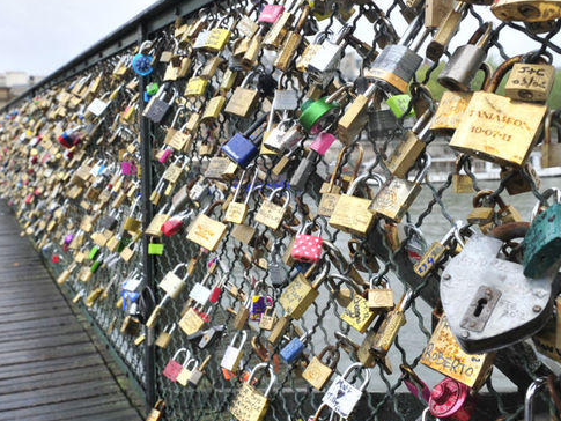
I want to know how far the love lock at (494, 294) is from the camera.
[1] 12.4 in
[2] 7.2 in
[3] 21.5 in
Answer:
3
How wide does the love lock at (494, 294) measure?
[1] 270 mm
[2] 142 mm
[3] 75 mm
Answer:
3
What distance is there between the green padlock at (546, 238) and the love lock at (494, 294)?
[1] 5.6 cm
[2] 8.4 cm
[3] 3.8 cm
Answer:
1
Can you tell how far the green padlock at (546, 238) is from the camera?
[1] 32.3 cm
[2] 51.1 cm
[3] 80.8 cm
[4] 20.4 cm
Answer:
2
